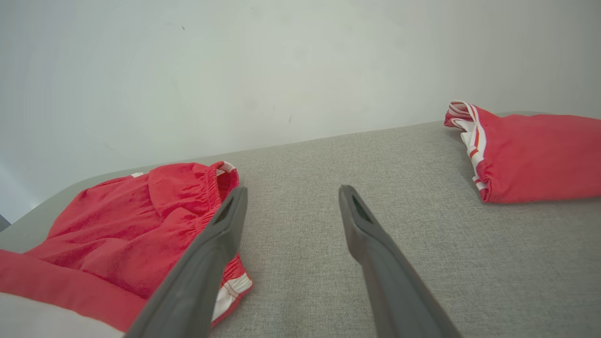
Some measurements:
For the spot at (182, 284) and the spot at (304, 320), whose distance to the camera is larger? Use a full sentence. In this photo, of the spot at (182, 284) and the spot at (304, 320), the more distant one is the spot at (304, 320).
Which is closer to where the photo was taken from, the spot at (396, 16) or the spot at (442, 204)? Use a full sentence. For the spot at (396, 16) versus the spot at (442, 204), closer to the camera is the spot at (442, 204).
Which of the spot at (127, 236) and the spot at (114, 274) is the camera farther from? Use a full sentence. Comparing how far the spot at (127, 236) and the spot at (114, 274) are from the camera, the farther is the spot at (127, 236).
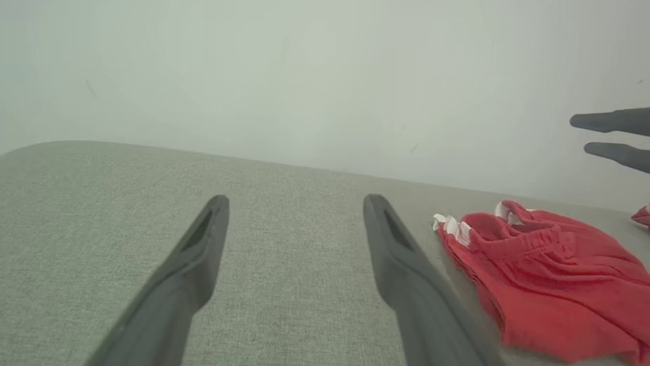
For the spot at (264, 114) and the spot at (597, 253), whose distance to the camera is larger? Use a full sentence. In this photo, of the spot at (264, 114) and the spot at (597, 253), the more distant one is the spot at (264, 114).
